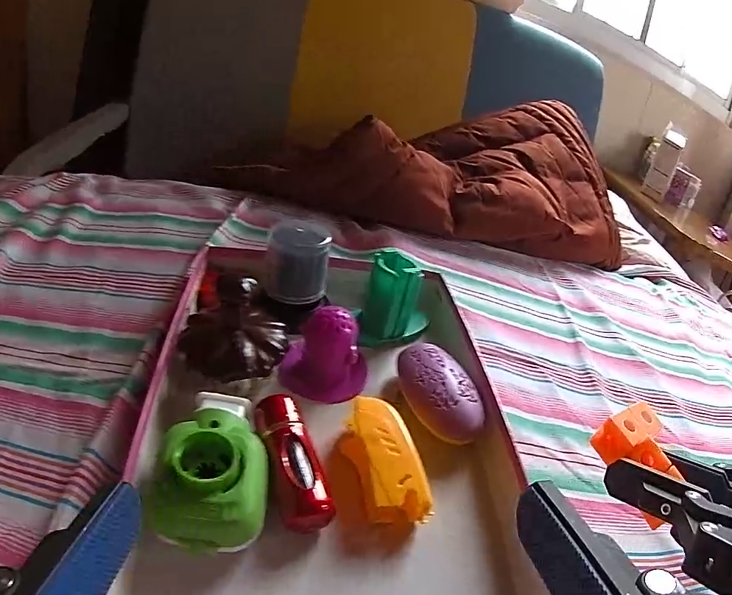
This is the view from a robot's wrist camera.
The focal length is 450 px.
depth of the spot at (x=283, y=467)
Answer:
Its depth is about 0.194 m.
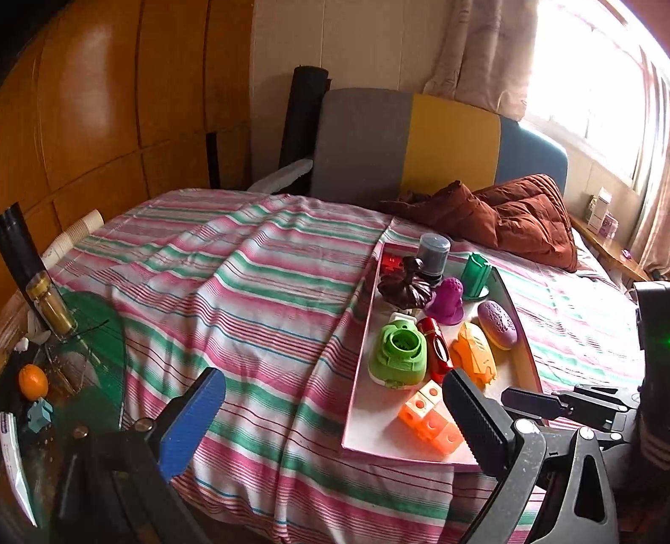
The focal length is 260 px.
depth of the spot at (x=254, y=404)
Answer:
Its depth is about 0.195 m.
